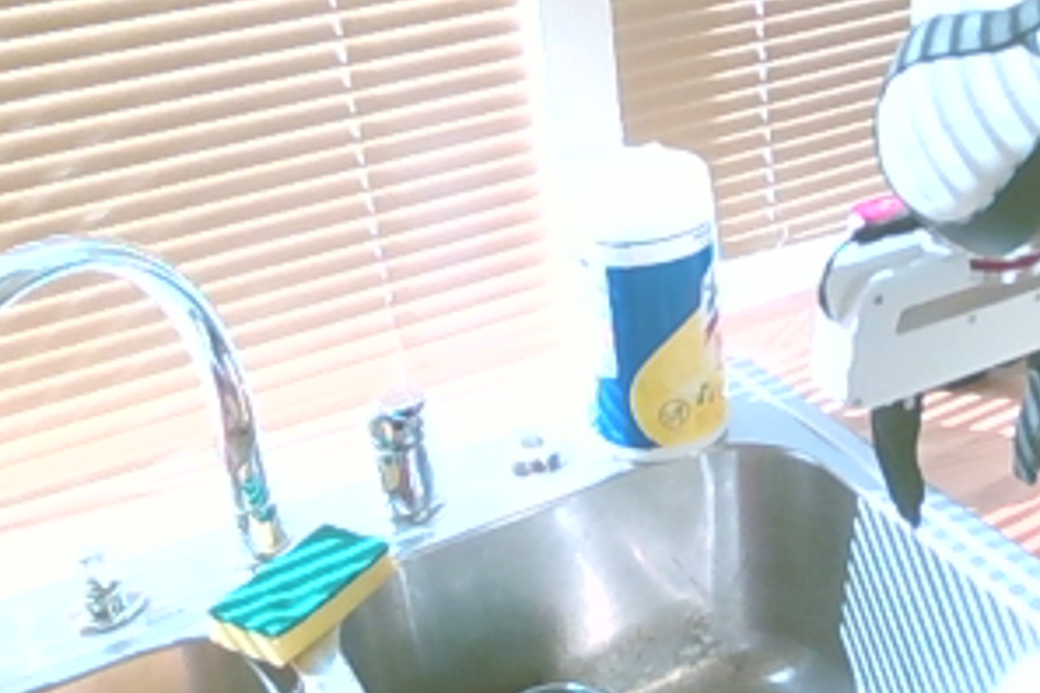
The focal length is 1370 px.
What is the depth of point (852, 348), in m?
0.677
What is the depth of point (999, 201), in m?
0.525
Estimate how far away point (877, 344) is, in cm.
68.3
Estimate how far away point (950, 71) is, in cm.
52.6
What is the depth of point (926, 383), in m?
0.721
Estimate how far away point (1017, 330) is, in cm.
73.0
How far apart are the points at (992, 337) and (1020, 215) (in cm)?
20.6
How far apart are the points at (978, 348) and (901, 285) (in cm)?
7.3
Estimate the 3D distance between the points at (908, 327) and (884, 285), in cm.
3.2
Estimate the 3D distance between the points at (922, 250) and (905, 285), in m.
0.022
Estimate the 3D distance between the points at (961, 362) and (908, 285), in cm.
6.6
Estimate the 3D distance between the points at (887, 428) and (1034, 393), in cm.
9.9
